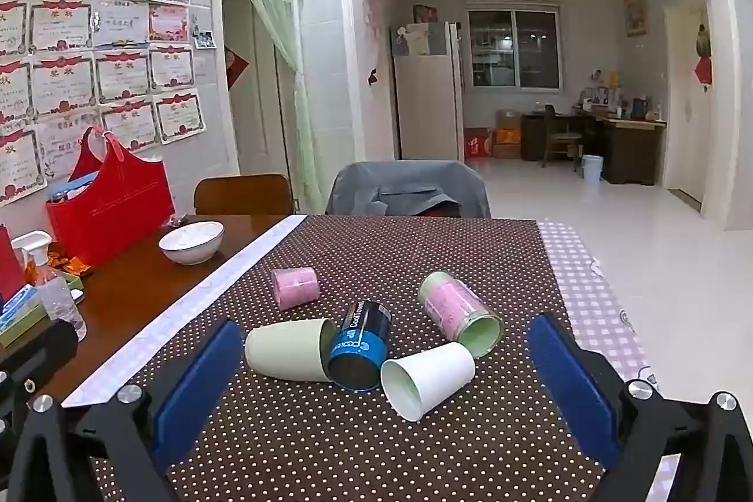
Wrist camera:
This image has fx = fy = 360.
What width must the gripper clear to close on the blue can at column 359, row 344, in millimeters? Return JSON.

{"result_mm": 65}

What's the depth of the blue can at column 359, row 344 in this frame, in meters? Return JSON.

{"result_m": 0.381}

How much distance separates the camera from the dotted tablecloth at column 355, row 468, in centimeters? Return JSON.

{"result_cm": 28.7}

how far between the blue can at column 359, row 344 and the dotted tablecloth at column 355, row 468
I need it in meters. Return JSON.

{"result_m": 0.140}

